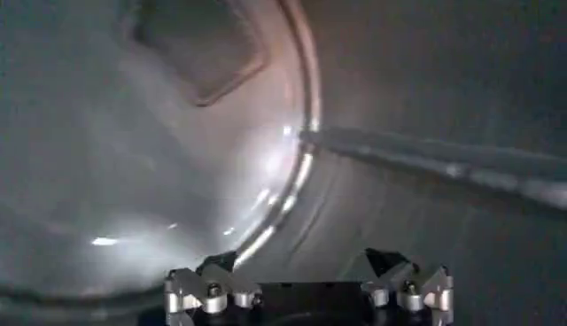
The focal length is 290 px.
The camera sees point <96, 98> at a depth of 0.454 m.
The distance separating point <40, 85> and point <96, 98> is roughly 0.067 m.
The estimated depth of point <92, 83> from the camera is 0.445 m.
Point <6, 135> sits 0.405 m from the camera.
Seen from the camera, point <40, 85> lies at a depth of 0.410 m.
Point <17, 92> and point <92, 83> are 0.089 m apart.
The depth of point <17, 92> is 0.398 m.
